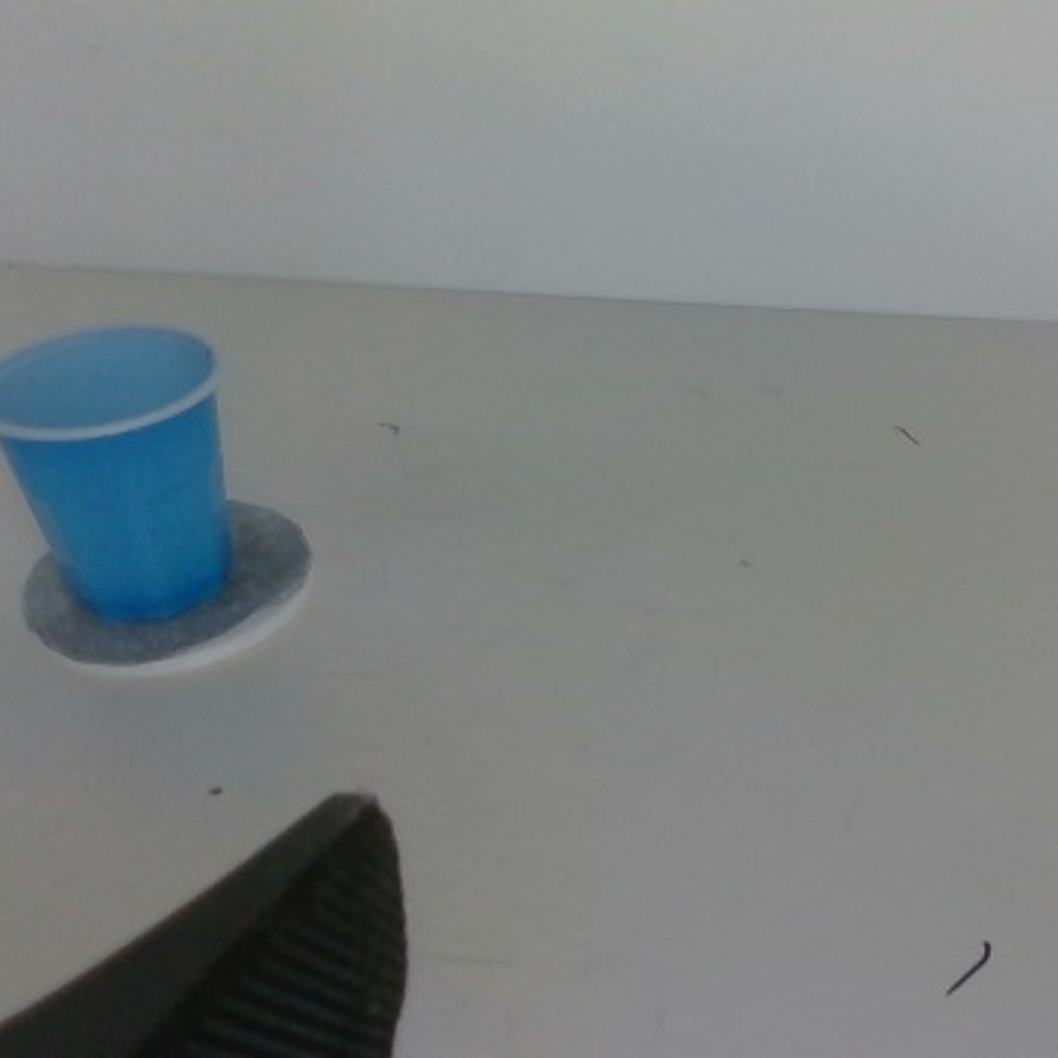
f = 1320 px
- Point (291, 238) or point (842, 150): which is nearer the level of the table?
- Point (291, 238).
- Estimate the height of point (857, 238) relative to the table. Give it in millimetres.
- ~37 millimeters.
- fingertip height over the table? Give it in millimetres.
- ~174 millimeters.
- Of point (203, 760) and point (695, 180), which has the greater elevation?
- Point (695, 180).
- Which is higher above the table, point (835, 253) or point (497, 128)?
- Point (497, 128).
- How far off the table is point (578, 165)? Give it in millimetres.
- ~66 millimeters.
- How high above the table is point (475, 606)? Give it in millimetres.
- ~0 millimeters.
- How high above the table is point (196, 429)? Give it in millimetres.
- ~68 millimeters.
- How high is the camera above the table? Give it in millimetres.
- ~267 millimeters.
